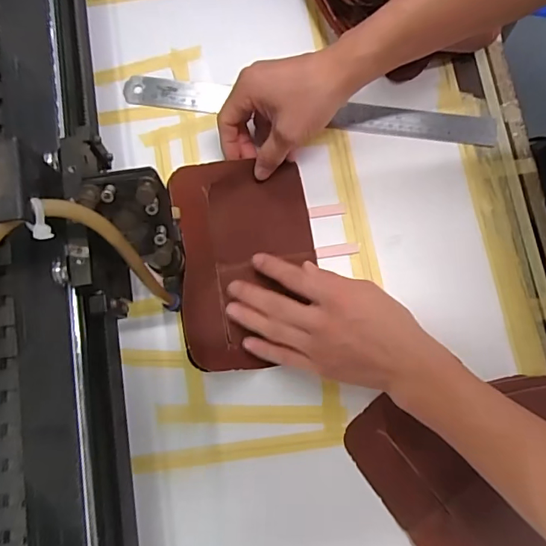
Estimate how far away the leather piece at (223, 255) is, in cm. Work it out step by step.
Edge pixels: (235, 161), (257, 369)
Actual span ~ 19.5 cm
Span in pixels = sqrt((257 - 235)**2 + (369 - 161)**2) = 209 px
Focal length ~ 450 px
Depth = focal length * actual span / span in pixels = 450 * 19.5 / 209 = 42.0 cm
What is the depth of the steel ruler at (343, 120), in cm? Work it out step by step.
Edge pixels: (122, 87), (496, 132)
Actual span ~ 38.4 cm
Span in pixels = sqrt((496 - 122)**2 + (132 - 87)**2) = 377 px
Depth = focal length * actual span / span in pixels = 450 * 38.4 / 377 = 45.8 cm
